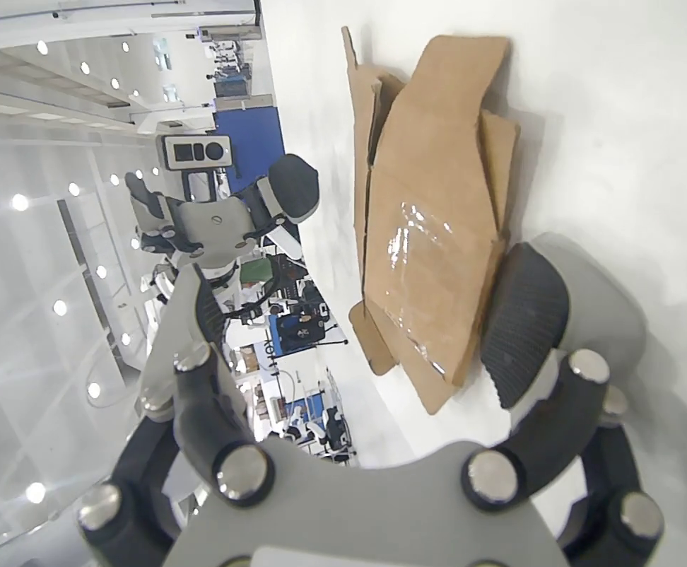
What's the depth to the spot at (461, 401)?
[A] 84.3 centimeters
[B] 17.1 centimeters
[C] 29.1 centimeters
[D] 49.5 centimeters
B
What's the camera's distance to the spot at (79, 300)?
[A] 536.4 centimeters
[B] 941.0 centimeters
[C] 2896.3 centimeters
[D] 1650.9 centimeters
A
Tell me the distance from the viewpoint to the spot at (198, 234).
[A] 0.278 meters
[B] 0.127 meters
A
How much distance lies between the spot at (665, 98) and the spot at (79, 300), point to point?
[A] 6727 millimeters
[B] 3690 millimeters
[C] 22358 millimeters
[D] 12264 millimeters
A
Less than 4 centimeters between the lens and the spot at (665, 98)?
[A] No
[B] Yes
A
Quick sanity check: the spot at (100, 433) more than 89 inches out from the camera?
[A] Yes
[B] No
A
